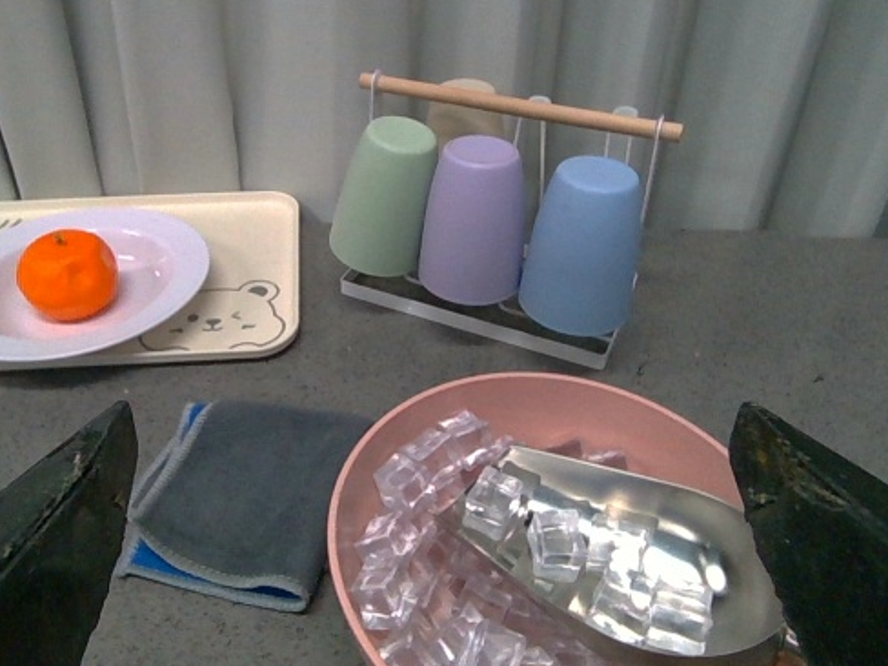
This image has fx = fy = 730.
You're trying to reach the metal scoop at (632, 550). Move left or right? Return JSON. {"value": "right"}
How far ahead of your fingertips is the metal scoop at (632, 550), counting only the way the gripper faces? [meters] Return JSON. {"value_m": 0.132}
